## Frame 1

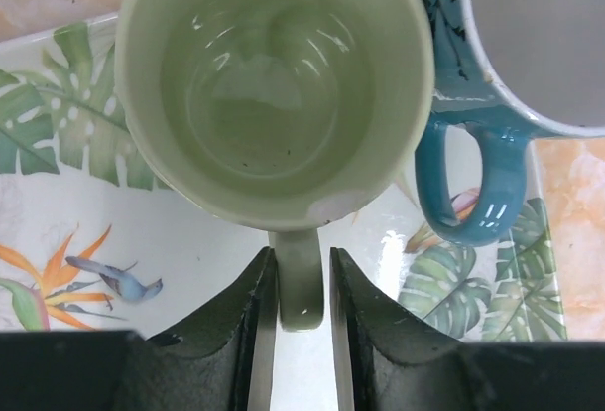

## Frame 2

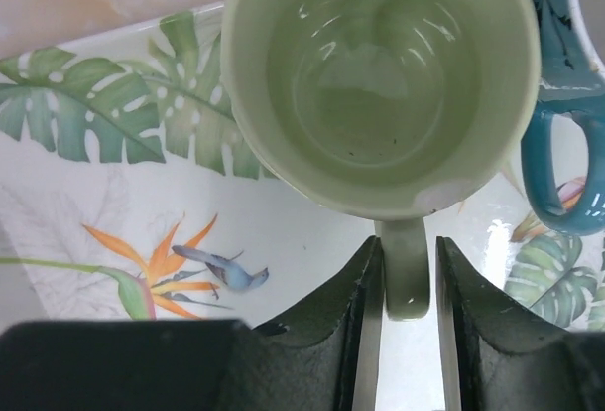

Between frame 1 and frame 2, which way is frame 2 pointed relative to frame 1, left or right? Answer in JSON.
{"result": "left"}

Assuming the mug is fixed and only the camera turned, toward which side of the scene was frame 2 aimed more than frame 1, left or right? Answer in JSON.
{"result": "left"}

